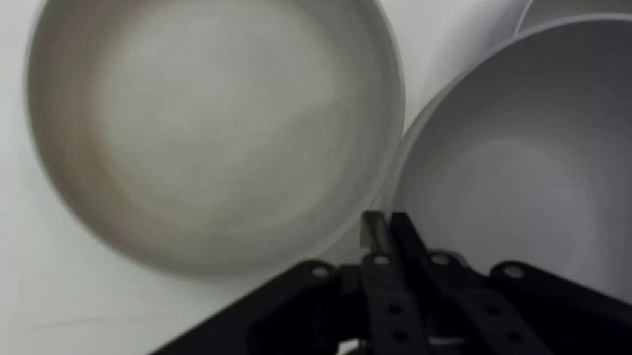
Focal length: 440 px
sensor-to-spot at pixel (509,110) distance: 0.227 meters.
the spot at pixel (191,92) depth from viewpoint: 0.298 meters.
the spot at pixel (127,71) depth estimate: 0.287 meters.
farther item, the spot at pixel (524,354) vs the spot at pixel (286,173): The spot at pixel (286,173).
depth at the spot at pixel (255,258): 0.287 meters.
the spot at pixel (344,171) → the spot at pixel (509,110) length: 0.121 meters.
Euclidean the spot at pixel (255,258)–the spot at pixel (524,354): 0.221 meters.
